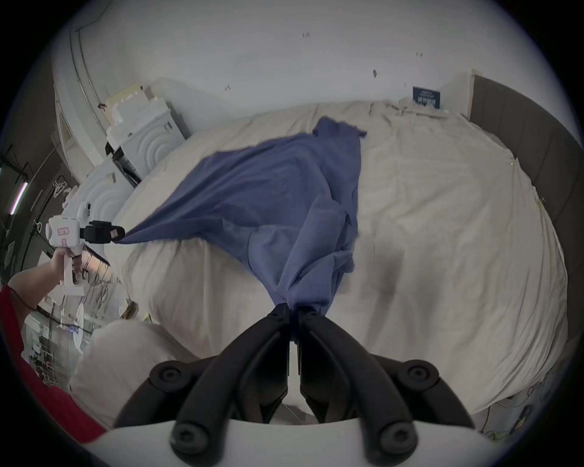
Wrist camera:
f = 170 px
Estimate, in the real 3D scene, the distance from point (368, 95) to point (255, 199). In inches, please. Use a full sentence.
From point (368, 95) to point (255, 199) it is 37.7 inches.
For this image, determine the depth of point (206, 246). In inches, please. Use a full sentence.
From the lens, point (206, 246) is about 12.5 inches away.
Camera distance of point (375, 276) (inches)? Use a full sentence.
Along the camera's viewing axis, point (375, 276) is 8.3 inches out.
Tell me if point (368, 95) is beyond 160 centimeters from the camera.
Nope.
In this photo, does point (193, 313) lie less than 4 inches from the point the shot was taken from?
Nope.
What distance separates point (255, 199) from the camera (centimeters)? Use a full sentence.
Point (255, 199) lies at roughly 35.0 centimeters from the camera.
